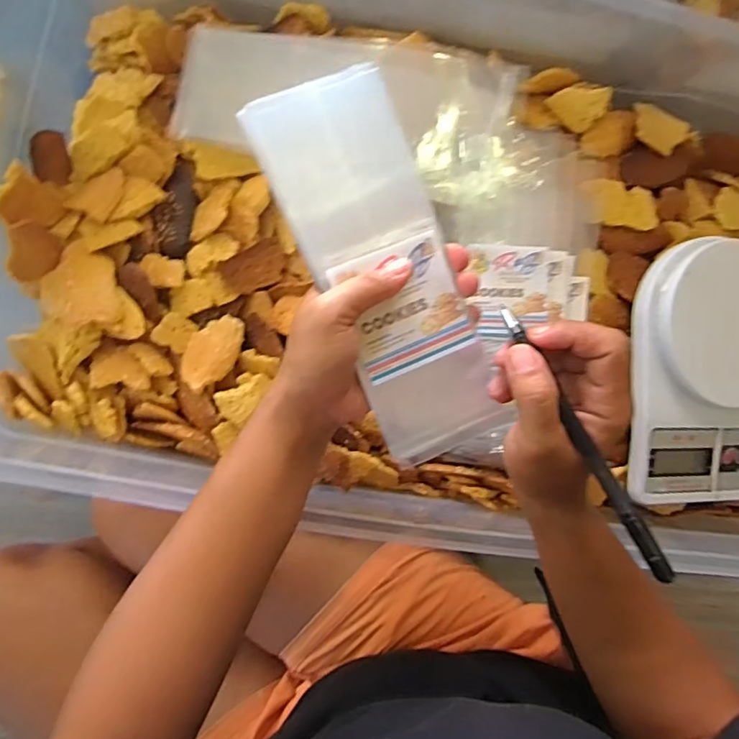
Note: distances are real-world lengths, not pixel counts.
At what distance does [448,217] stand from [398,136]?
0.144 metres

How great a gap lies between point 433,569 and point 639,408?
8.65 inches

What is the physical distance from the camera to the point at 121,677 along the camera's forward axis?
0.961 feet

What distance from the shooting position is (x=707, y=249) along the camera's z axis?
441 mm

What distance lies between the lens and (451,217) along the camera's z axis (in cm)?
46.1

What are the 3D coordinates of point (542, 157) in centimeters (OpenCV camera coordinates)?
(14.6, -17.9, 46.4)

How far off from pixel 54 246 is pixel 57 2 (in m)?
0.193

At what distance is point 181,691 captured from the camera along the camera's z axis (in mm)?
307

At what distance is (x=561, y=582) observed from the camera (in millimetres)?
359

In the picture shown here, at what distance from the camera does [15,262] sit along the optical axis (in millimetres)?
423

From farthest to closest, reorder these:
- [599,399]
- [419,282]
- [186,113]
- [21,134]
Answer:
[186,113] > [21,134] > [419,282] > [599,399]

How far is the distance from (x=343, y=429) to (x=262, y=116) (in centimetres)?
23.2

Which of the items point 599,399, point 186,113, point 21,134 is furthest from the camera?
point 186,113

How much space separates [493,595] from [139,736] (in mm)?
300

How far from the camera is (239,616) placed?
330 mm

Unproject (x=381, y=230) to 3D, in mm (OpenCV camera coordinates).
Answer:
(7, -83, 329)

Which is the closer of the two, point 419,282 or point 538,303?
point 419,282

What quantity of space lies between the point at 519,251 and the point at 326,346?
0.749 feet

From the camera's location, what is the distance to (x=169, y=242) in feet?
1.494

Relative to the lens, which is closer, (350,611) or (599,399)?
(599,399)

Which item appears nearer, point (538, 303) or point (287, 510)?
point (287, 510)

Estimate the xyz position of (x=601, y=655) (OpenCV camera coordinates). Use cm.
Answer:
(15.2, 18.7, 36.1)

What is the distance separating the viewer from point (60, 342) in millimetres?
430
